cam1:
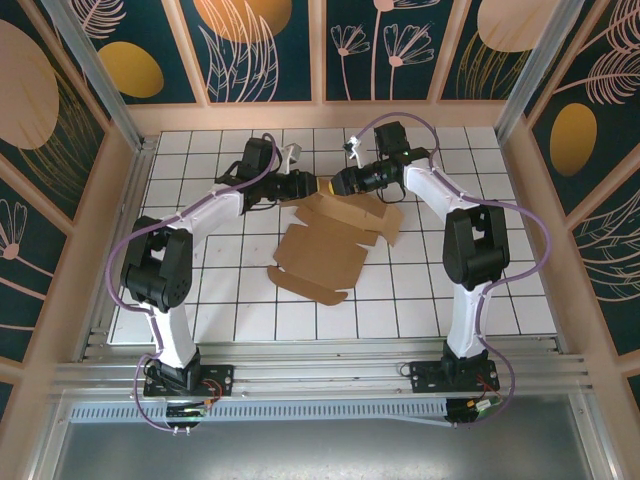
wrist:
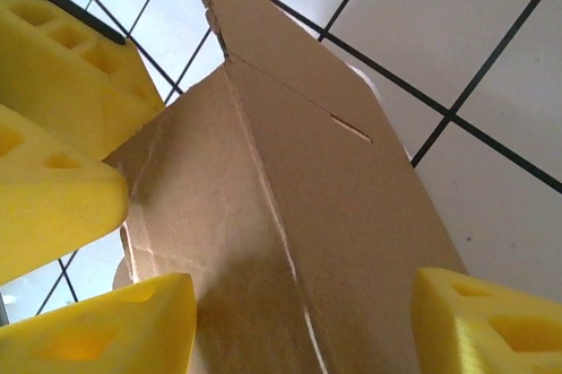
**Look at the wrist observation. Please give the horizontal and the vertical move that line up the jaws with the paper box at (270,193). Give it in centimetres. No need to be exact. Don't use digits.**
Left by one centimetre, then up by two centimetres

